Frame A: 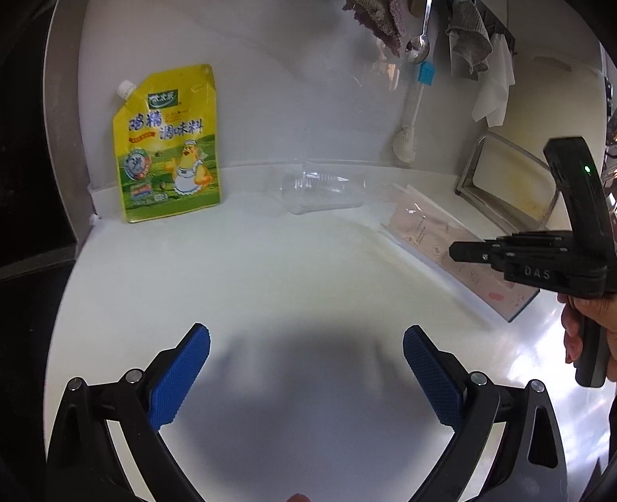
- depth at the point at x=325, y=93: 0.27 m
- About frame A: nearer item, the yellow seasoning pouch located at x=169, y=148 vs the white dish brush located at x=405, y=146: The yellow seasoning pouch
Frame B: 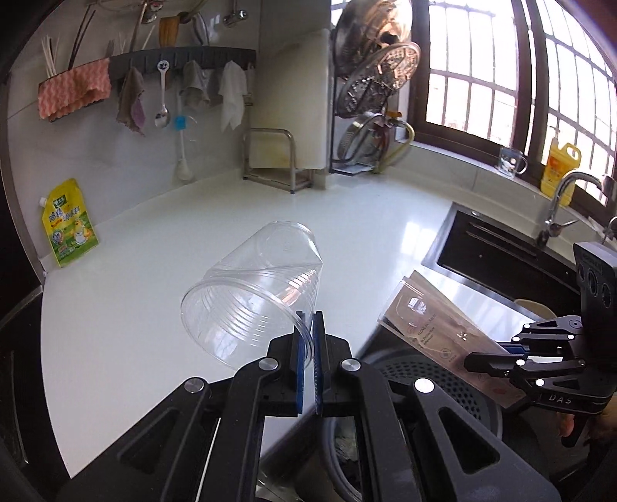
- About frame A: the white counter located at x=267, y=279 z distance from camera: 0.20 m
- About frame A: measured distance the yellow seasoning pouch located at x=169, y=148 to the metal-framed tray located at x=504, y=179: 0.55 m
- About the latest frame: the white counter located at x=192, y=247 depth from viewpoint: 0.39 m
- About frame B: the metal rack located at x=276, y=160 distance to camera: 0.59 m
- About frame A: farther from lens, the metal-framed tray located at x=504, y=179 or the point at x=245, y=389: The metal-framed tray located at x=504, y=179
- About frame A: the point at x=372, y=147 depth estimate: 0.34 m
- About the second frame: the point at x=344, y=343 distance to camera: 0.09 m
